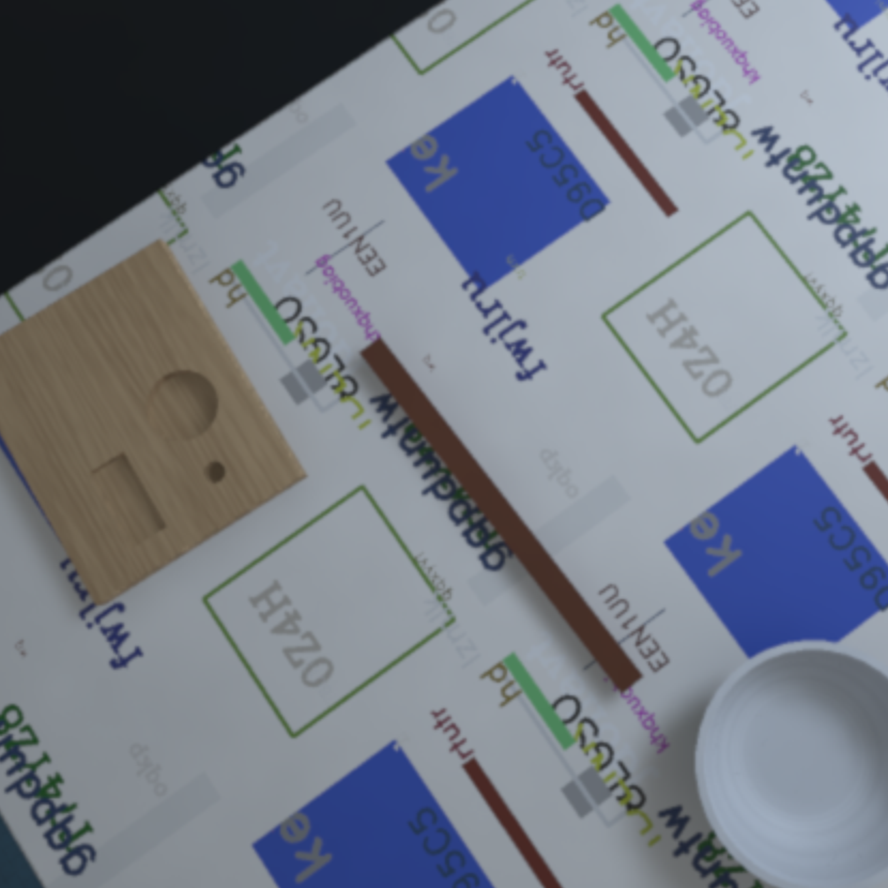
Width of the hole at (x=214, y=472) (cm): 0.8 centimetres
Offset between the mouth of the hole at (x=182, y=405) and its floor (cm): 0.6 centimetres
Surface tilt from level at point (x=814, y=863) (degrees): 55 deg
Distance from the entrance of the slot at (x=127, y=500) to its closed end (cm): 0.4 centimetres
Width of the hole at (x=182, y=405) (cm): 2.8 centimetres
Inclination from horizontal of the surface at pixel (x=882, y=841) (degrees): 58 deg
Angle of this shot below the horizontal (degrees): 82 deg
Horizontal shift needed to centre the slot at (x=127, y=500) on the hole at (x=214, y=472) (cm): 3.5 centimetres
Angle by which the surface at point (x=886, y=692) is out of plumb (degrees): 32 deg
